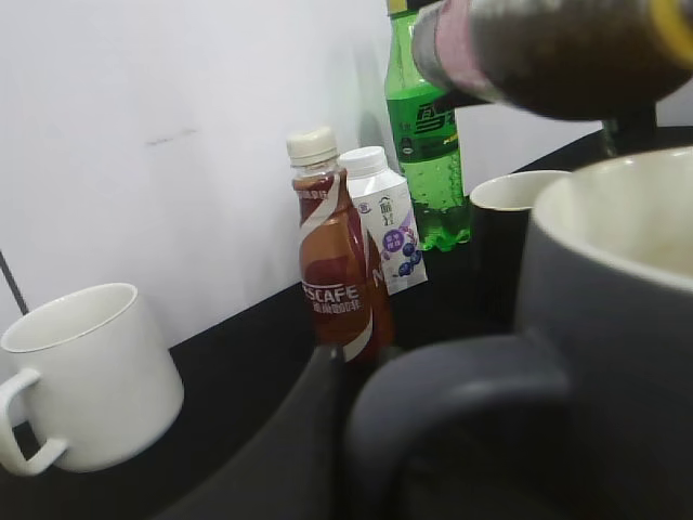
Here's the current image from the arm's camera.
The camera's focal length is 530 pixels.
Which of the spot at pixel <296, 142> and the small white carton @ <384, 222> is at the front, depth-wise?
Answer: The spot at pixel <296, 142>.
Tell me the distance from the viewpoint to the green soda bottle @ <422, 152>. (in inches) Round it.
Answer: ~19 in.
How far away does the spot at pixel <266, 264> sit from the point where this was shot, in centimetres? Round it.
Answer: ~49 cm.
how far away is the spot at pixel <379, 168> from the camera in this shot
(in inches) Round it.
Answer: ~17 in.
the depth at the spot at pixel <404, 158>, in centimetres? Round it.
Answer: ~49 cm.
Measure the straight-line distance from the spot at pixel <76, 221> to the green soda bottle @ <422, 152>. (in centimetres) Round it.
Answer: ~29 cm.
